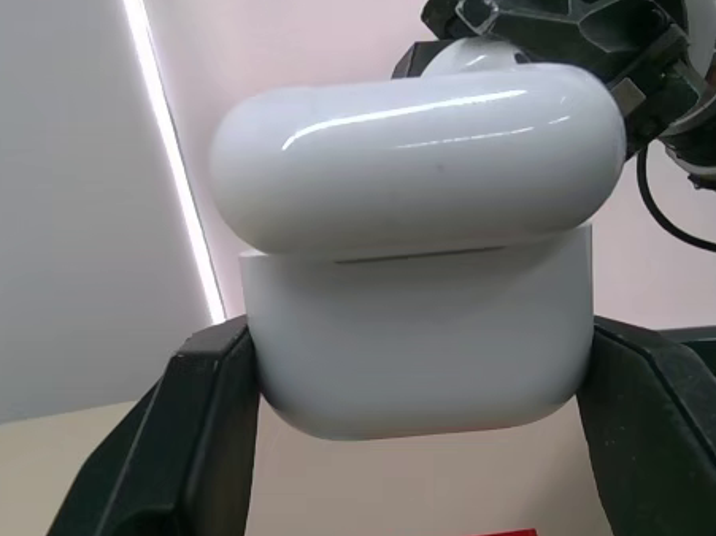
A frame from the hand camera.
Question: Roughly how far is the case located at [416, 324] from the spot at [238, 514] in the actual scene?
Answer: I'd say 35mm.

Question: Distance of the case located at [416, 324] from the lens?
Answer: Depth: 85mm.

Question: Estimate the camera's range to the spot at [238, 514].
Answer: Roughly 82mm.

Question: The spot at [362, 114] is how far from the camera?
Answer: I'd estimate 74mm.

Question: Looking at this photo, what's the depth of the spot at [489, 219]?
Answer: The spot at [489, 219] sits about 74mm away.

